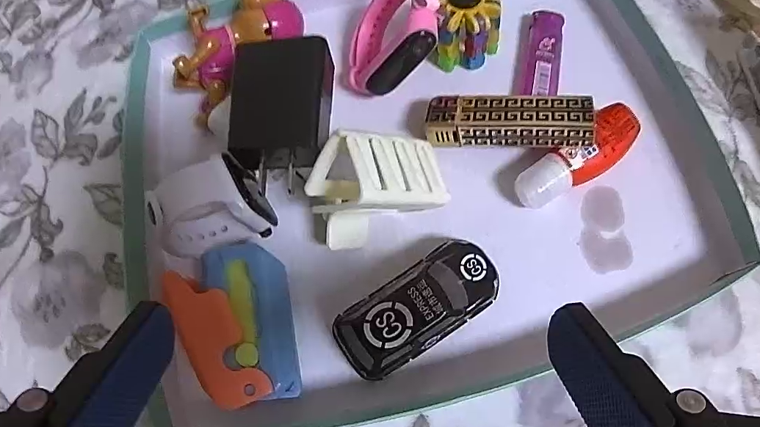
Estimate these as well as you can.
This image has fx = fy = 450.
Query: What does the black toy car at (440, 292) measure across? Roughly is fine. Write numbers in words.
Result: Three centimetres
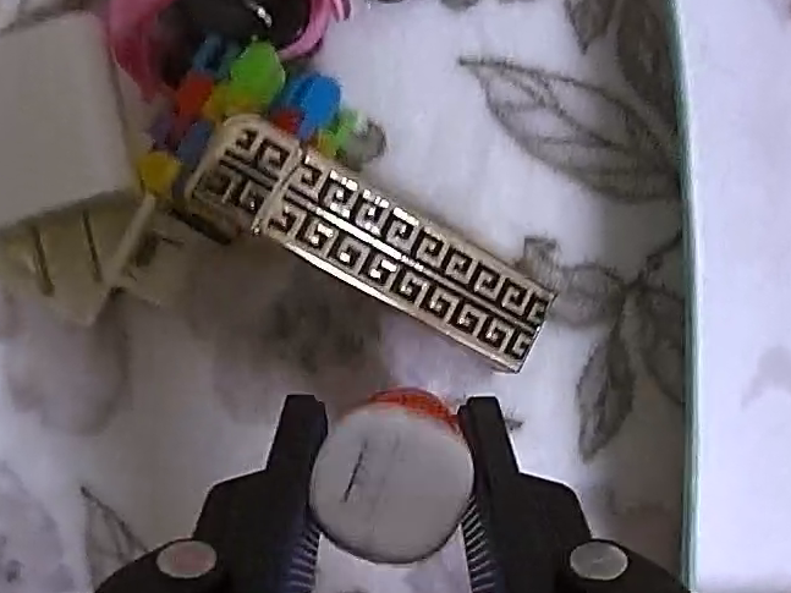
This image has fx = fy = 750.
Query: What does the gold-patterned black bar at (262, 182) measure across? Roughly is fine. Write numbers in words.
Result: Two centimetres
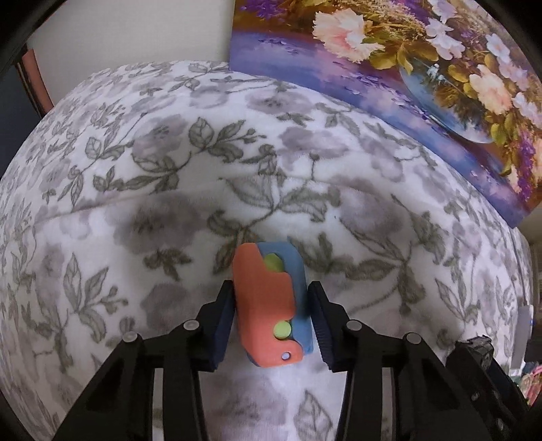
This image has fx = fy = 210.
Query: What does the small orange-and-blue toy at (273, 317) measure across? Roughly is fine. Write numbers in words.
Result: Four centimetres
